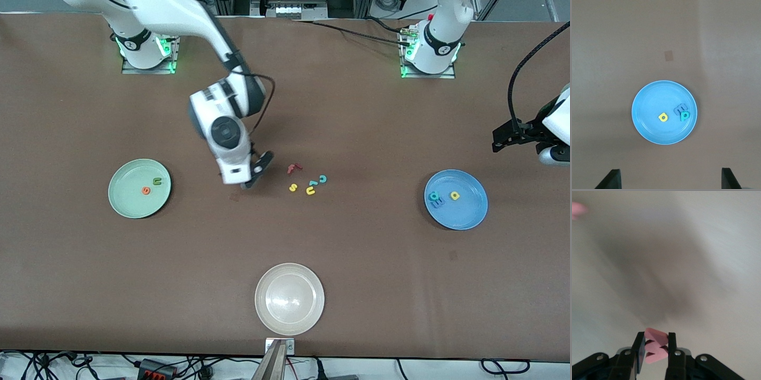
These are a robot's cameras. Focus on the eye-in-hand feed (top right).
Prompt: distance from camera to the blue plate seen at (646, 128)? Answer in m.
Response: 0.537 m

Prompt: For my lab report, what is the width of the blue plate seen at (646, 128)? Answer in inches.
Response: 7.8 in

